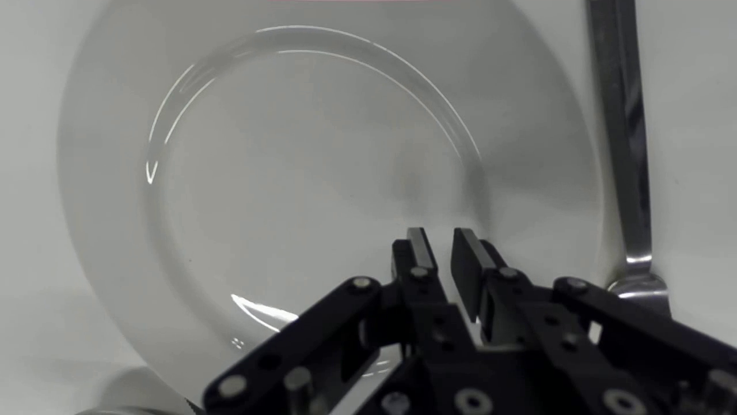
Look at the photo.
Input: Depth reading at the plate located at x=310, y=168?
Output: About 19.7 cm.
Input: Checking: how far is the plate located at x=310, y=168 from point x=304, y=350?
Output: About 11.8 cm.
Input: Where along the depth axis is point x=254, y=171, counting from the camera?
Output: About 20.4 cm.
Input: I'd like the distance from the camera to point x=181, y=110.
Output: About 20.1 cm.
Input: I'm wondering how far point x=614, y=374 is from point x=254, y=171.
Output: About 17.3 cm.
